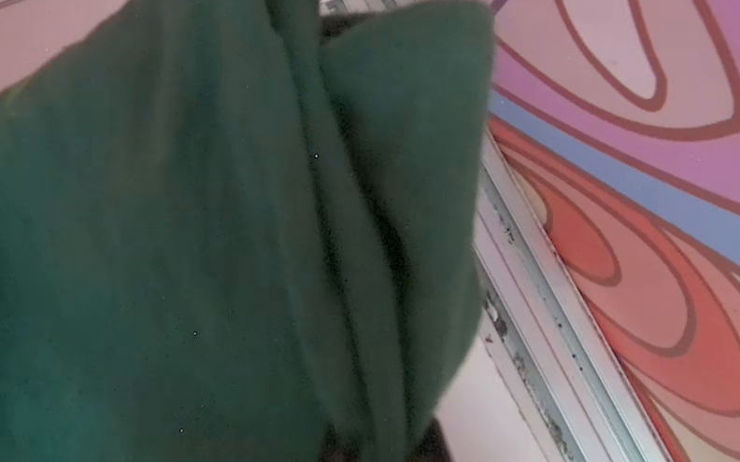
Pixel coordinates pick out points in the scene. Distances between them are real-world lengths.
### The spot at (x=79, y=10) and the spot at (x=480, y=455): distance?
Just about 0.217m.

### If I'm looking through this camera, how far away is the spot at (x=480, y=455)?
Somewhere near 0.248m.

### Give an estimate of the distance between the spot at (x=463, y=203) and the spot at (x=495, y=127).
Just about 0.236m.

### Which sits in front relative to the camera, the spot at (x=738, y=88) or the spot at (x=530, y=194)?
That would be the spot at (x=738, y=88).

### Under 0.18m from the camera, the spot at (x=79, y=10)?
nope

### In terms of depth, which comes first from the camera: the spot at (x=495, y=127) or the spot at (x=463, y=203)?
The spot at (x=463, y=203), I think.

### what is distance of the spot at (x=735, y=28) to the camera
It's roughly 0.175m from the lens.

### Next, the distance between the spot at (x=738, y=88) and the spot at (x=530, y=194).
~0.141m

